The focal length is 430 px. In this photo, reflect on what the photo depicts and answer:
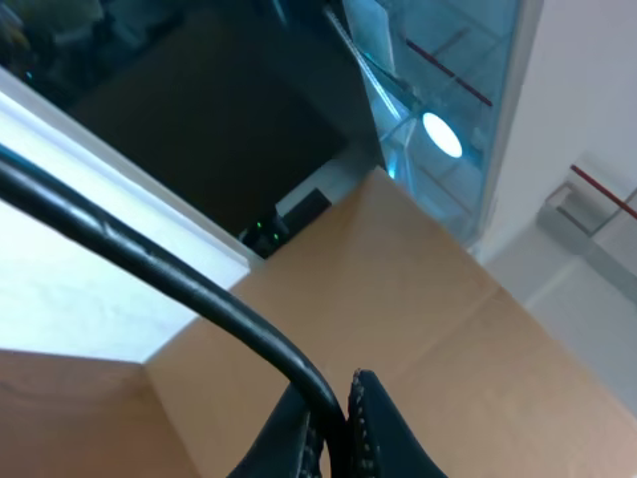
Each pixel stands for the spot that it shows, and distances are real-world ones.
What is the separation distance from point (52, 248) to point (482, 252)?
254.3 centimetres

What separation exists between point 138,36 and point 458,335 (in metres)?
0.79

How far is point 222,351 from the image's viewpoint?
103.7 centimetres

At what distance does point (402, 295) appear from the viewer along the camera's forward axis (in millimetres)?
955

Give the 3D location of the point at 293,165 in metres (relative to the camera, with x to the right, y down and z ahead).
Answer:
(-0.057, -0.174, 1.024)

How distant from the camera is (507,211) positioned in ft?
7.89

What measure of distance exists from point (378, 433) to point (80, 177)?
2.130ft

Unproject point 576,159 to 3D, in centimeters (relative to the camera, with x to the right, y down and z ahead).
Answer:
(158.3, -48.5, 256.2)

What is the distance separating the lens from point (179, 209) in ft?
2.60

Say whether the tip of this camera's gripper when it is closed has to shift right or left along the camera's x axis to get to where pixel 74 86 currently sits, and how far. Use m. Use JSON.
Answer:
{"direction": "left", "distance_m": 0.348}

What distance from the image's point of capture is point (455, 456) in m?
0.83

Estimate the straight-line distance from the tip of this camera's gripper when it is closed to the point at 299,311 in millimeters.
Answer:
930

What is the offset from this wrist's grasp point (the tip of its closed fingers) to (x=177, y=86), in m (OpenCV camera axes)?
(-0.238, -0.288, 0.631)

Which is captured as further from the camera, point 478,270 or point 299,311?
point 299,311

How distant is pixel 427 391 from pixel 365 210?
0.43 metres

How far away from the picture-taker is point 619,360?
270.4 cm

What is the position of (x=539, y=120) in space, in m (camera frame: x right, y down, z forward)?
(0.842, -0.453, 1.599)

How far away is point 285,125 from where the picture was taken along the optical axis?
3.050ft

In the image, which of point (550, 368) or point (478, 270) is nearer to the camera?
point (550, 368)

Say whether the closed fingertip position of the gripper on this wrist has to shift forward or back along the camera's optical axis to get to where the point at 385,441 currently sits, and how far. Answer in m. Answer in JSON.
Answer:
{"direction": "back", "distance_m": 0.032}

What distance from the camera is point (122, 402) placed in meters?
0.90

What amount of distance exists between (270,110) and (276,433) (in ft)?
2.85

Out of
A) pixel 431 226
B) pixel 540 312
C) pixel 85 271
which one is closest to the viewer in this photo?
pixel 85 271

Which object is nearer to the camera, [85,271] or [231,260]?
[85,271]

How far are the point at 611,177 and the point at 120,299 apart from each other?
2.73 m

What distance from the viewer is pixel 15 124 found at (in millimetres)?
505

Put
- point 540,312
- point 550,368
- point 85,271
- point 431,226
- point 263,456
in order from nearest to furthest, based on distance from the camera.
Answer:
point 263,456 → point 85,271 → point 550,368 → point 431,226 → point 540,312
